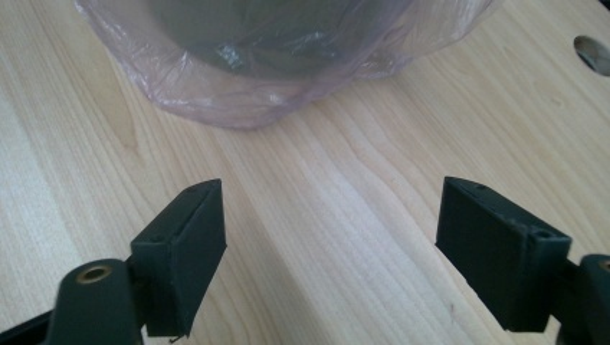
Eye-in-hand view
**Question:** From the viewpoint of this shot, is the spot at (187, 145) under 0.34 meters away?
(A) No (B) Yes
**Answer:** (B)

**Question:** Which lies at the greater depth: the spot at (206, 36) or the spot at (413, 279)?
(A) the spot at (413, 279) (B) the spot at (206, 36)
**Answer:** (B)

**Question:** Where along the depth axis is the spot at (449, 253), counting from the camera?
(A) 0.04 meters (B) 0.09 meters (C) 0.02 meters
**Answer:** (B)

